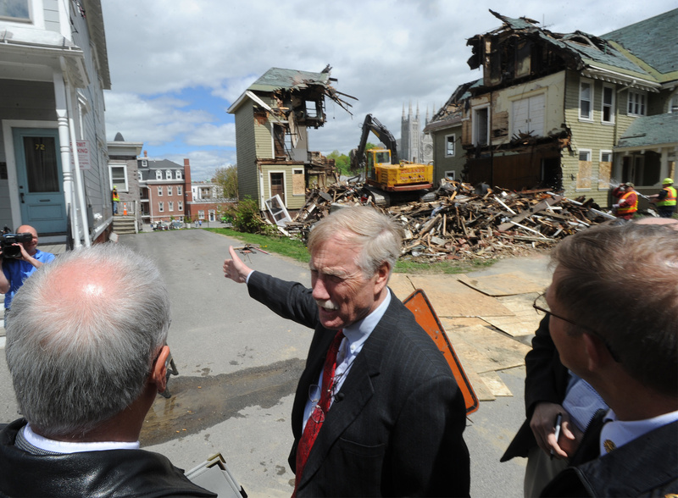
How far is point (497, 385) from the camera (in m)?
4.40
